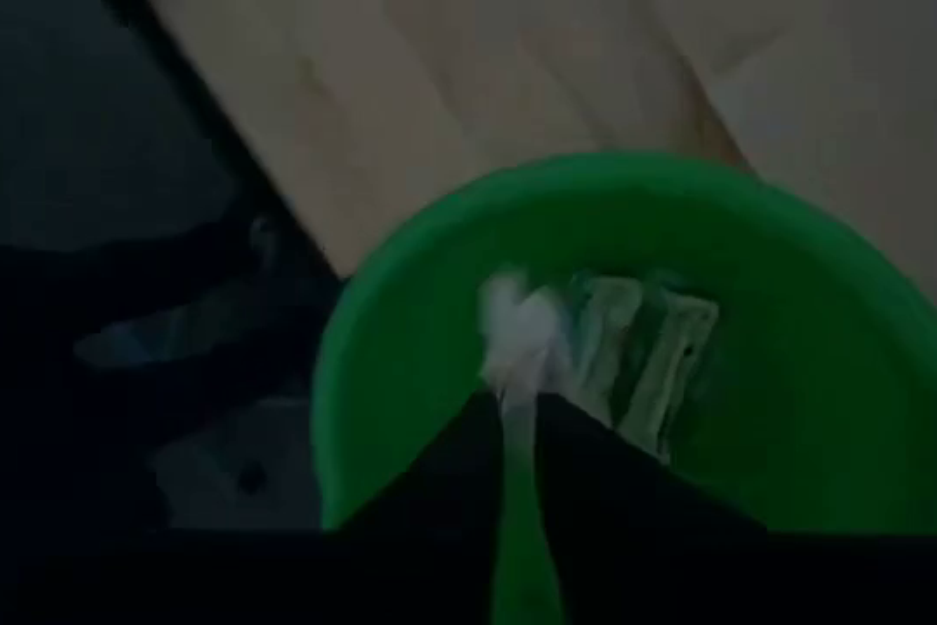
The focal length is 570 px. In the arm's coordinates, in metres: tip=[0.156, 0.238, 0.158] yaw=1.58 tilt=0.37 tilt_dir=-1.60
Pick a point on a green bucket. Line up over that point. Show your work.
Green bucket: pixel (910, 466)
Where the gripper would land: (625, 242)
Error right in the picture ≈ 0.082 m
Error up in the picture ≈ -0.023 m
Picture right, in the arm's axes = (cos(yaw), sin(yaw)) = (cos(1.58), sin(1.58)) = (-0.009, 1.000)
Picture up, in the arm's axes = (-sin(yaw), cos(yaw)) = (-1.000, -0.009)
Move = error right × picture right + error up × picture up = 0.082 × (-0.009, 1.000) + (-0.023) × (-1.000, -0.009) = (0.022, 0.082) m
New position = tip + move = (0.156, 0.238) + (0.022, 0.082) = (0.178, 0.320) m
Distance to move = √(0.022² + 0.082²) = 0.085 m
Lined up before the move (within 0.02 m)? 0.085 ≥ 0.02, so no
